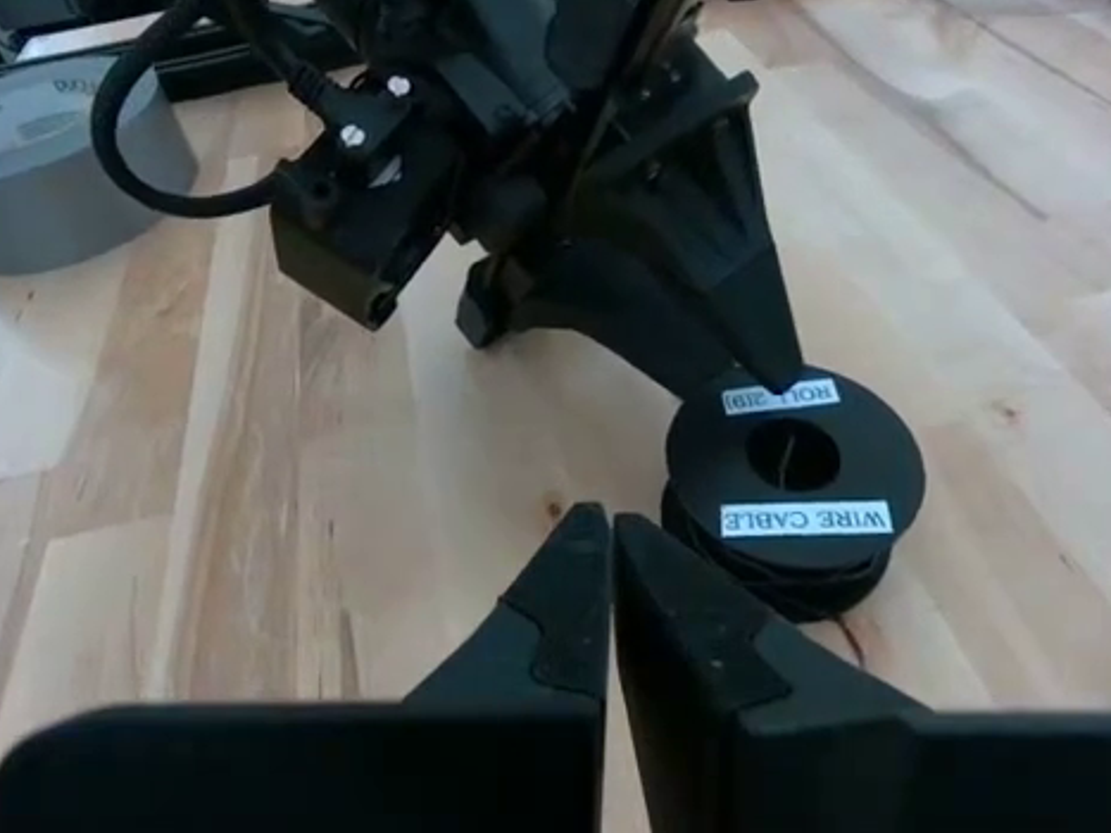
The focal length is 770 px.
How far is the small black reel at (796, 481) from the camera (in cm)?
20.2
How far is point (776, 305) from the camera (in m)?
0.20
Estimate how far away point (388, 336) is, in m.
0.31
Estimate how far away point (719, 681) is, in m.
0.06
